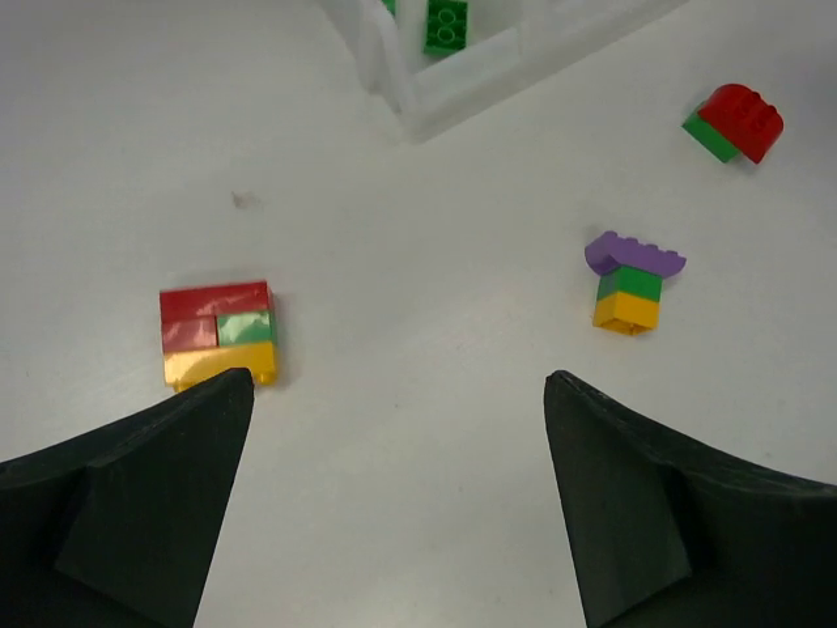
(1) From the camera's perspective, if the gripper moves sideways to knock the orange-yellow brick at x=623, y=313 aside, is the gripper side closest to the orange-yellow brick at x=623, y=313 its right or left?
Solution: right
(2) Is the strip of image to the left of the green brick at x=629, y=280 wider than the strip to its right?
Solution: yes
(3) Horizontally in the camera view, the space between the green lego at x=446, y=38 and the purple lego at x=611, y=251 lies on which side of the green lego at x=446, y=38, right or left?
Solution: right
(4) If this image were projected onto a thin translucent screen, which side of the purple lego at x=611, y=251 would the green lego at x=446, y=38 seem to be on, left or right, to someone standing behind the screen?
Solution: right
